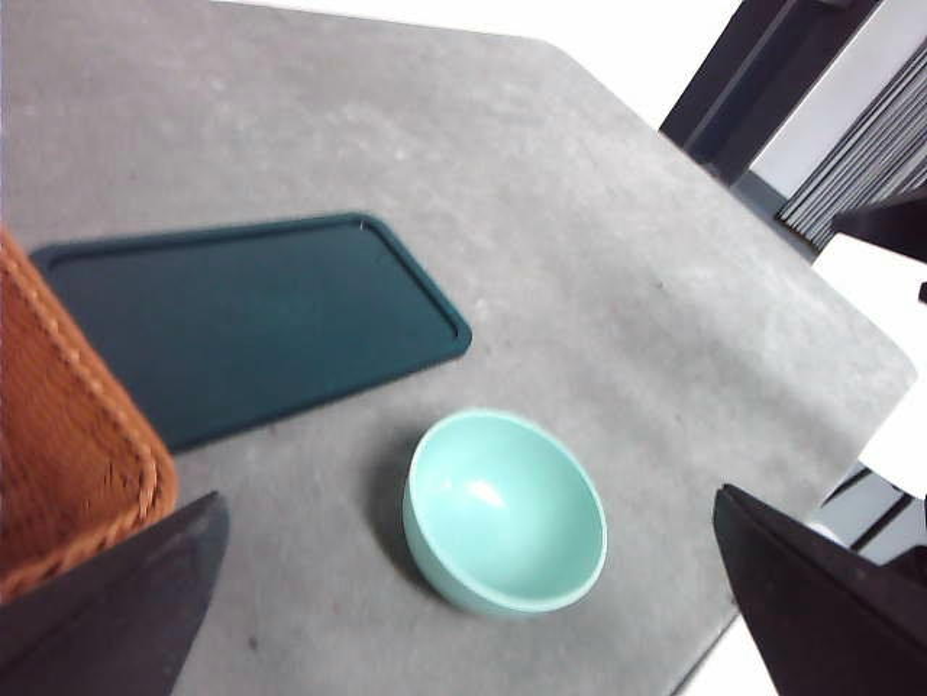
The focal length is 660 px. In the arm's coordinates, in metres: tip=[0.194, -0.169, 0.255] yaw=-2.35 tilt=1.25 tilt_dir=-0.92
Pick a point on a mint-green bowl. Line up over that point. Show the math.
Mint-green bowl: at (506, 511)
Going straight down, the gripper lands: below the picture
Gap right in the picture ≈ 0.109 m
Gap up in the picture ≈ 0.173 m
Picture right, in the arm's axes = (cos(yaw), sin(yaw)) = (cos(-2.35), sin(-2.35)) = (-0.703, -0.711)
Picture up, in the arm's axes = (-sin(yaw), cos(yaw)) = (0.711, -0.703)
Move = gap right × picture right + gap up × picture up = 0.109 × (-0.703, -0.711) + 0.173 × (0.711, -0.703) = (0.046, -0.199) m
Goal = tip + move = (0.194, -0.169) + (0.046, -0.199) = (0.240, -0.368) m
Distance to move = √(0.046² + (-0.199)²) = 0.204 m
Lined up already (within 0.02 m)? 0.204 ≥ 0.02, so no
